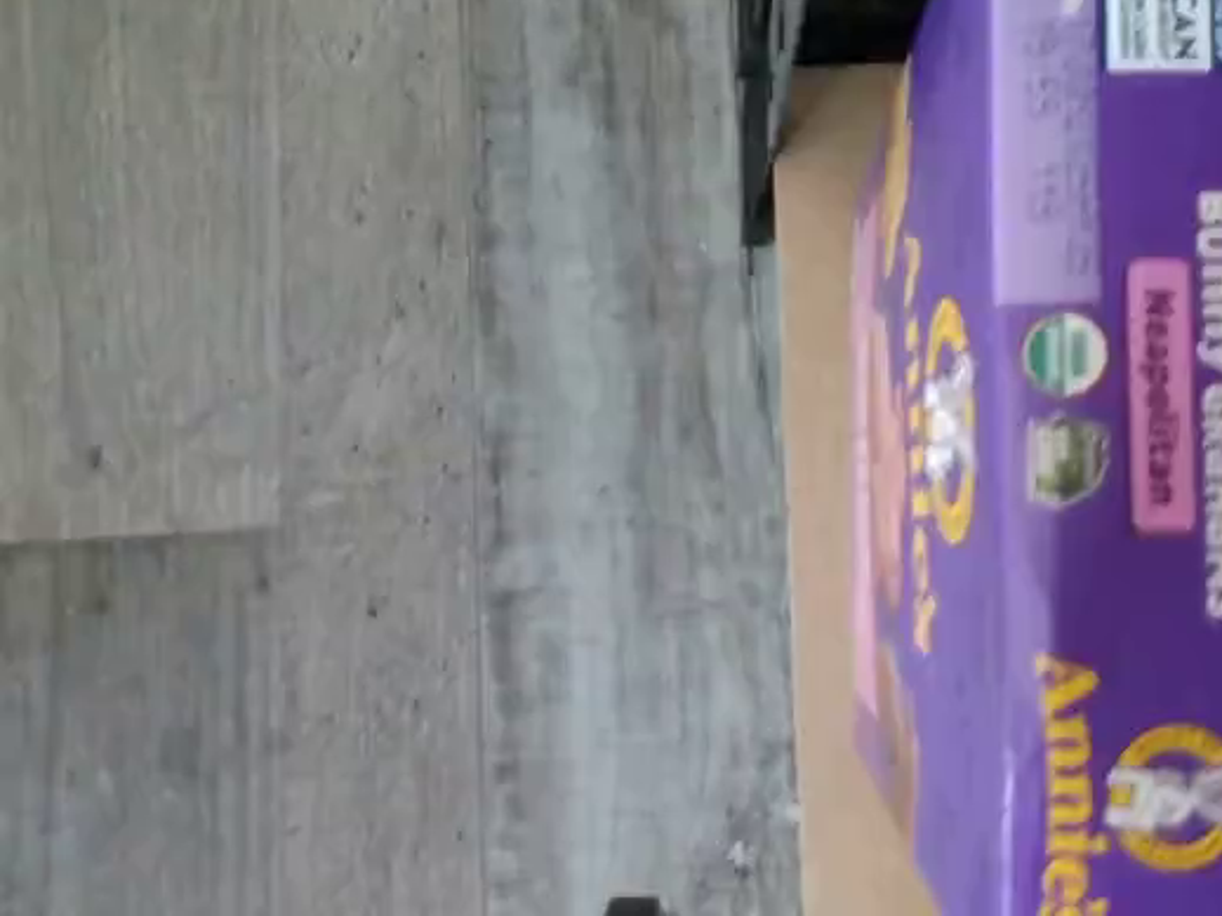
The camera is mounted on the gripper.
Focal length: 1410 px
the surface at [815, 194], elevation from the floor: 0.07 metres
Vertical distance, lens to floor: 0.44 metres
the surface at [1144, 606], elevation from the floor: 0.27 metres
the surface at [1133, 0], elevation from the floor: 0.28 metres
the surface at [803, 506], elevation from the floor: 0.07 metres
